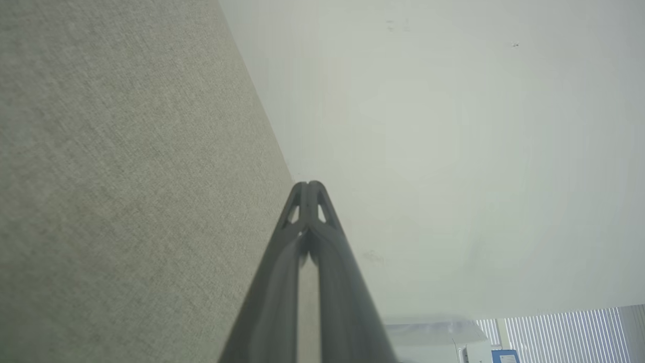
I'd like to know how much farther the spot at [470, 177] is than the spot at [108, 178] from where the camera is. Use millimeters. Roughly is fine.
559
I'd like to know how much farther the spot at [404, 146] is than the spot at [82, 259] from where the camera is. Use millimeters. Roughly is fine.
528
I'd like to know how much farther the spot at [422, 70] is than the spot at [136, 326] from where the camera is. Use millimeters. Roughly is fine.
389
